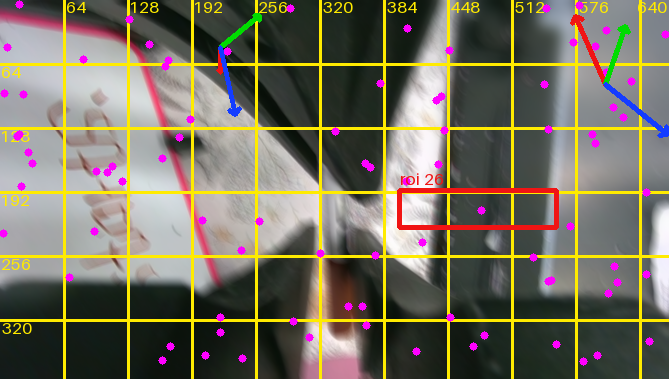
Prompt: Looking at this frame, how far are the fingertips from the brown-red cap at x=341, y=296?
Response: roughly 3 centimeters

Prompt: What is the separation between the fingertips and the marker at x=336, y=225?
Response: Approximately 2 centimeters.

